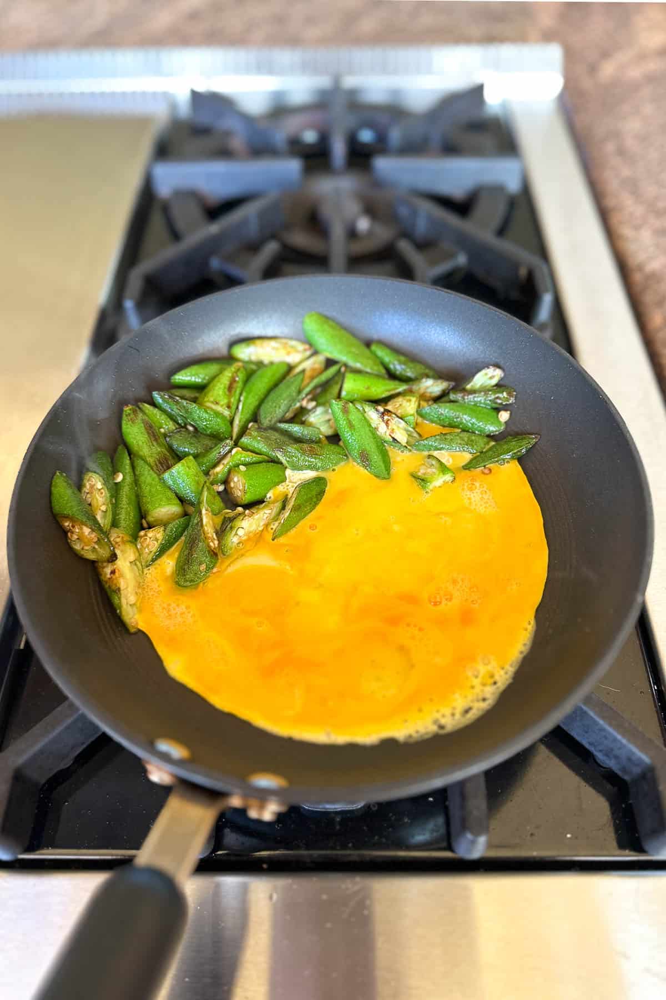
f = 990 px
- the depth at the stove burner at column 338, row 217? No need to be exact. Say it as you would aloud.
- twenty-six inches
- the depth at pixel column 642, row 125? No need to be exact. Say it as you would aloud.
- twenty-nine inches
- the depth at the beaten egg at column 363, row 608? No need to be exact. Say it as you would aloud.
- nineteen inches
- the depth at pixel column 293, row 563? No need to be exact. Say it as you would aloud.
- twenty inches
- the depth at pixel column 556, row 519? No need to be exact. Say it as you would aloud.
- twenty inches
